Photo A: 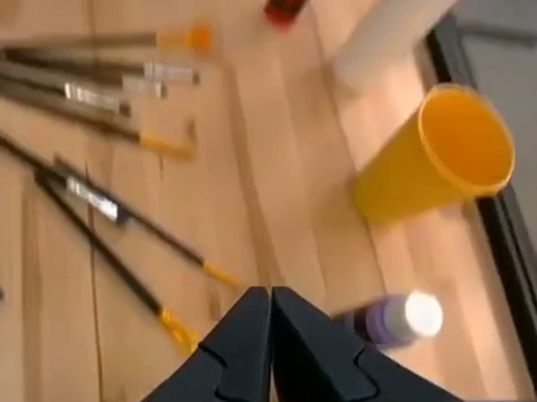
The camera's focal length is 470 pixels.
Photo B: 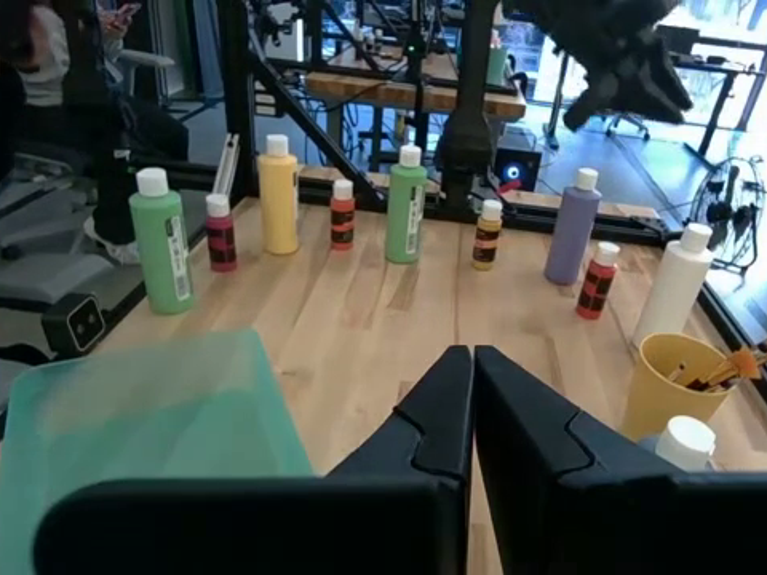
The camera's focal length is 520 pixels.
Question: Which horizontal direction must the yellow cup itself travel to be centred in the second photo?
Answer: left

